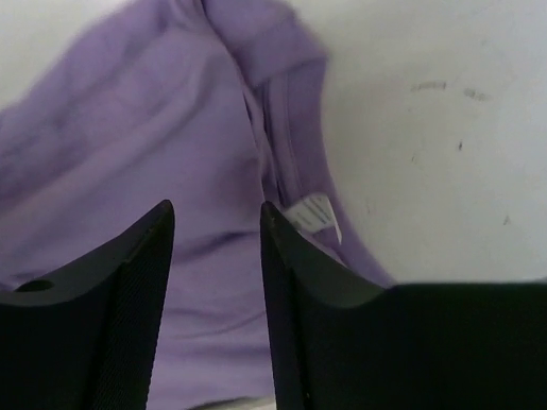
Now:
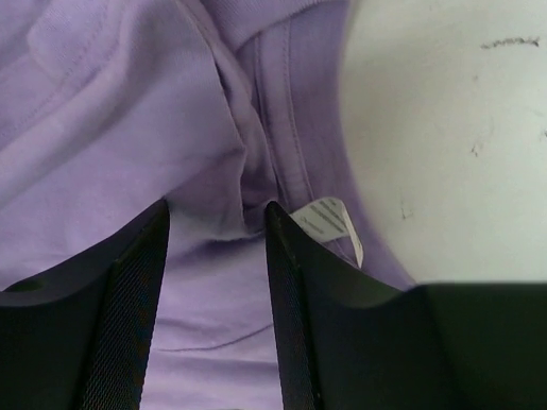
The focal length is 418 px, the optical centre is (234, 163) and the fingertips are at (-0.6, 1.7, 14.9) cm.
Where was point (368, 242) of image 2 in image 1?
[344, 231]
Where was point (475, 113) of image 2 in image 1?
[411, 133]
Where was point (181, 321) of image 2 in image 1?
[195, 310]
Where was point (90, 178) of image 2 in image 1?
[143, 184]
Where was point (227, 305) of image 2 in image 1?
[235, 292]
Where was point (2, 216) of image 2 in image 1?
[66, 217]
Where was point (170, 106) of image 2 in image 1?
[210, 128]
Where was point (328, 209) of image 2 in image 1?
[315, 204]
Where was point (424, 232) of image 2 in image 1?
[383, 223]
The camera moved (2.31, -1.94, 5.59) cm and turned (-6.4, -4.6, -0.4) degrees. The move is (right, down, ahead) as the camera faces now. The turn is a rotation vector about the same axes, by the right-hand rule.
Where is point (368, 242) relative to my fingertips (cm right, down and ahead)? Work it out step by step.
Same point in image 1: (344, 231)
Lens distortion: small
With the camera's turn undone = (344, 231) rotated by (6.4, 4.6, 0.4) degrees = (379, 186)
Shift in y = 186 - 242 = -56 px
Pixels from centre = 186 - 163 = 23 px
Depth = (focal length × move down - pixels from centre × move ahead) / shift = (418 × (-1.94) - 23 × 5.59) / (-56) = (-810.92 - 128.57) / (-56) = -939.49 / (-56) = 16.8 cm
Right of the camera = (x - centre x) × depth / focal length = (368 - 234) × 16.8 / 418 = 5.4 cm
Down from the camera = (y - centre y) × depth / focal length = (242 - 163) × 16.8 / 418 = 3.2 cm
Offset = (right, down, depth) - fingertips = (5.4, 3.2, 16.8) - (-0.6, 1.7, 14.9) = (6.0, 1.5, 1.9) cm
Would closing now pinch that exact spot? no
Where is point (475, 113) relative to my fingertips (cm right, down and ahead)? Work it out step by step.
Same point in image 1: (411, 133)
Lens distortion: small
With the camera's turn undone = (411, 133) rotated by (6.4, 4.6, 0.4) degrees = (455, 85)
Shift in y = 85 - 113 = -28 px
Pixels from centre = 85 - 163 = -78 px
Depth = (focal length × move down - pixels from centre × move ahead) / shift = (418 × (-1.94) - (-78) × 5.59) / (-28) = (-810.92 - (-436.02)) / (-28) = -374.9 / (-28) = 13.4 cm
Right of the camera = (x - centre x) × depth / focal length = (475 - 234) × 13.4 / 418 = 7.7 cm
Down from the camera = (y - centre y) × depth / focal length = (113 - 163) × 13.4 / 418 = -1.6 cm
Offset = (right, down, depth) - fingertips = (7.7, -1.6, 13.4) - (-0.6, 1.7, 14.9) = (8.3, -3.3, -1.5) cm
Would closing now pinch that exact spot? no
